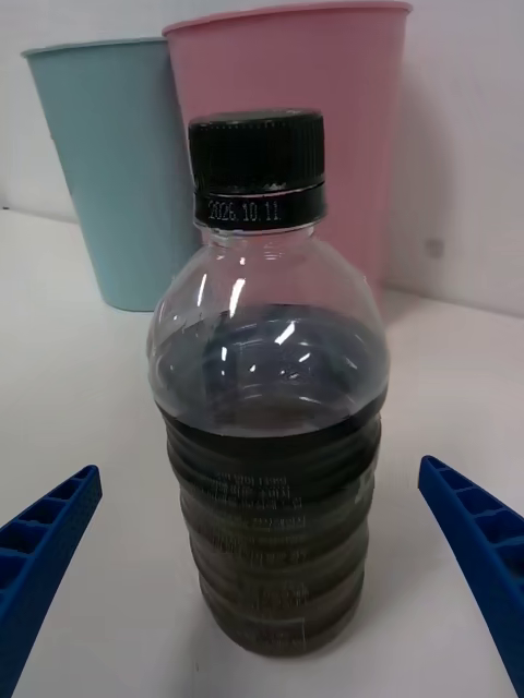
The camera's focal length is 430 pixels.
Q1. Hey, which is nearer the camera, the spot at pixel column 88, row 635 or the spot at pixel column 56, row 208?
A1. the spot at pixel column 88, row 635

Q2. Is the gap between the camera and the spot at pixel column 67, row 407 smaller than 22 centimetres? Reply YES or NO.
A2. NO

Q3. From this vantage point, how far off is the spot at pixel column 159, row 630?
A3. around 17.4 centimetres

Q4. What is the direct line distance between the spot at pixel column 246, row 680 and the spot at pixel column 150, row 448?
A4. around 13.7 centimetres

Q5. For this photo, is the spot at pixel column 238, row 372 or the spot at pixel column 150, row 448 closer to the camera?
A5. the spot at pixel column 238, row 372

